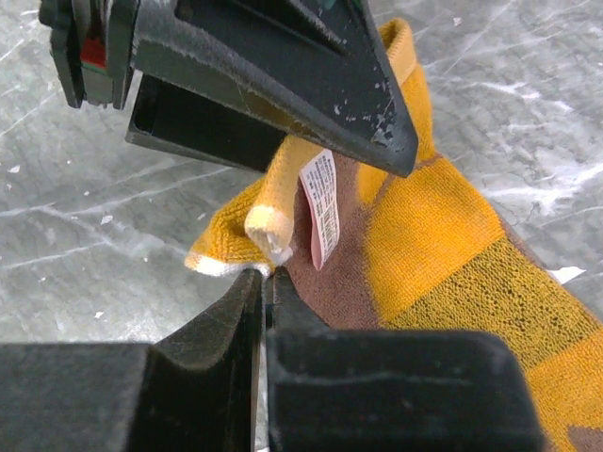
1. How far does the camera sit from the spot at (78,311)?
20.2 centimetres
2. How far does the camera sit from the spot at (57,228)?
21.3 centimetres
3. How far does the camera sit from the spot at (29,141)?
22.7 centimetres
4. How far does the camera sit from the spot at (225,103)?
9.5 centimetres
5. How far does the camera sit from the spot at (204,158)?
15.6 centimetres
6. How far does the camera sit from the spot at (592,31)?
20.7 centimetres
